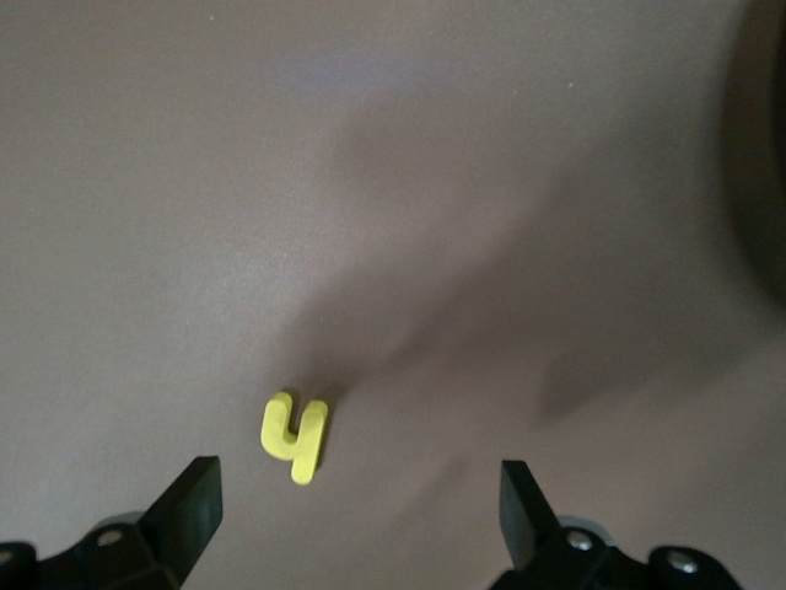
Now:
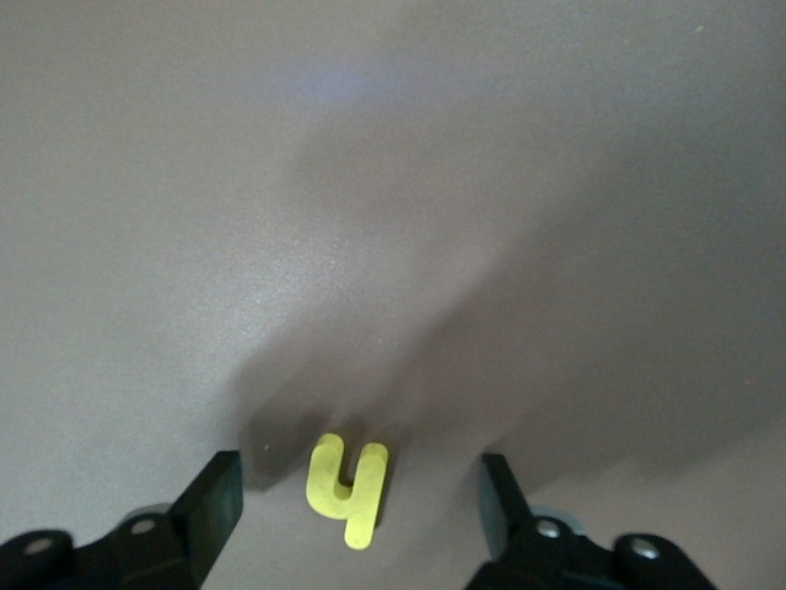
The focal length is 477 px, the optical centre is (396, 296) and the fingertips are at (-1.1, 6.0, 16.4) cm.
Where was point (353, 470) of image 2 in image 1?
[298, 420]
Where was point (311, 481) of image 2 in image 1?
[264, 428]
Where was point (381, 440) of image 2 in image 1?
[322, 397]
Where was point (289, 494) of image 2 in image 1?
[247, 439]
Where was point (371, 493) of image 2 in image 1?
[312, 439]
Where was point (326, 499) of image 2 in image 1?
[276, 444]
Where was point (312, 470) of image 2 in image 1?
[266, 420]
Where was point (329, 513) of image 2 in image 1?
[279, 455]
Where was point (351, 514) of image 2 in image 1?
[297, 456]
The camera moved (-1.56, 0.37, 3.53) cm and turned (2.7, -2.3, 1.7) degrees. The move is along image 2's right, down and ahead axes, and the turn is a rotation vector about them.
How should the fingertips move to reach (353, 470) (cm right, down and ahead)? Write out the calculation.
In image 1: (298, 420)
Lens distortion: small
With the camera's turn undone = (298, 420) rotated by (-2.7, 2.3, -1.7) degrees = (321, 446)
Disparity in x = 321 - 353 = -32 px
Pixels from centre = 321 - 396 = -75 px
Depth = (focal length * move right - pixels from centre * move ahead) / disparity = (477 * (-1.56) - (-75) * 3.53) / (-32) = (-744.12 - (-264.75)) / (-32) = -479.37 / (-32) = 15.0 cm
Right of the camera = (x - centre x) * depth / focal length = (353 - 396) * 15.0 / 477 = -1.4 cm
Down from the camera = (y - centre y) * depth / focal length = (470 - 296) * 15.0 / 477 = 5.5 cm
From the fingertips = (right, down, depth) - fingertips = (-1.4, 5.5, 15.0) - (-1.1, 6.0, 16.4) = (-0.3, -0.5, -1.4) cm
Would closing now pinch that exact spot? yes
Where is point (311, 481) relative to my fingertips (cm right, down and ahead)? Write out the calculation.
In image 1: (264, 428)
Lens distortion: small
With the camera's turn undone = (264, 428) rotated by (-2.7, 2.3, -1.7) degrees = (287, 455)
Disparity in y = 455 - 481 = -26 px
Pixels from centre = 455 - 296 = 159 px
Depth = (focal length * move down - pixels from centre * move ahead) / disparity = (477 * 0.37 - 159 * 3.53) / (-26) = (176.49 - 561.27) / (-26) = -384.78 / (-26) = 14.8 cm
Right of the camera = (x - centre x) * depth / focal length = (311 - 396) * 14.8 / 477 = -2.6 cm
Down from the camera = (y - centre y) * depth / focal length = (481 - 296) * 14.8 / 477 = 5.7 cm
From the fingertips = (right, down, depth) - fingertips = (-2.6, 5.7, 14.8) - (-1.1, 6.0, 16.4) = (-1.5, -0.3, -1.6) cm
Would closing now pinch that exact spot? yes
